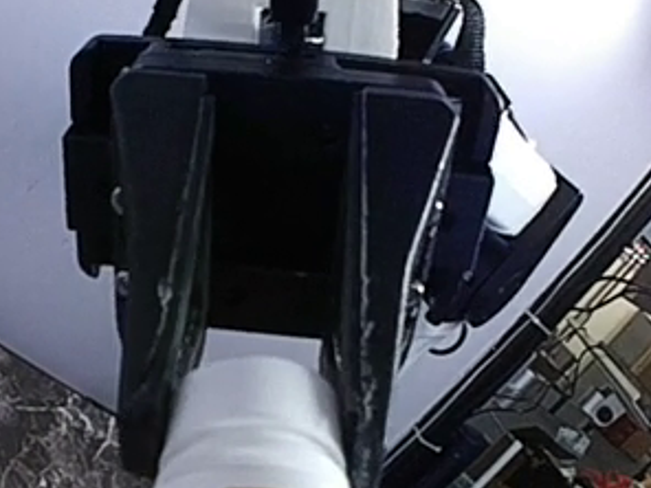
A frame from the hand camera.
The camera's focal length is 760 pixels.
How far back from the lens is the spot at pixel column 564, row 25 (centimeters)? Approx. 77.8 centimeters
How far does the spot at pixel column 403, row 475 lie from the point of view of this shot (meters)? Approx. 0.950 meters
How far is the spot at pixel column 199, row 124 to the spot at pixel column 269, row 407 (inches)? Approx. 2.6 inches
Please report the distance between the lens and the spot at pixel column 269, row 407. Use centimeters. Approx. 10.5 centimeters
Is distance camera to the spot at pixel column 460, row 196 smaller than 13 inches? Yes
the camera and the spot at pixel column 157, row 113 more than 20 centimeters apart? No
